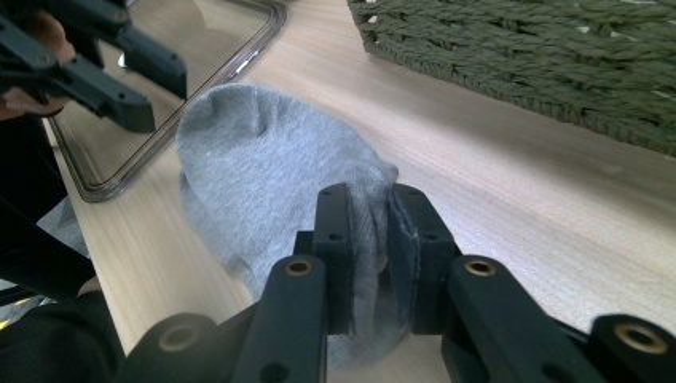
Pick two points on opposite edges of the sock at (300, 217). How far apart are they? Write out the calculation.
Actual size ≈ 8.2 cm
Opposite edges: (240, 282), (368, 145)
Apparent size = √((368 - 240)² + (282 - 145)²) = 187 px
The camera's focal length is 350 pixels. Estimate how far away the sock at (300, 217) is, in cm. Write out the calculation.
Distance = focal length · actual size / apparent size = 350 · 8.2 / 187 = 15.3 cm
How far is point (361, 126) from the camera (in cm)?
17.6
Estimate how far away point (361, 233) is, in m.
0.09
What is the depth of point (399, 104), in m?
0.17
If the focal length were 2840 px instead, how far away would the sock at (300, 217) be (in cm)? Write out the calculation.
Distance = focal length · actual size / apparent size = 2840 · 8.2 / 187 = 124.5 cm
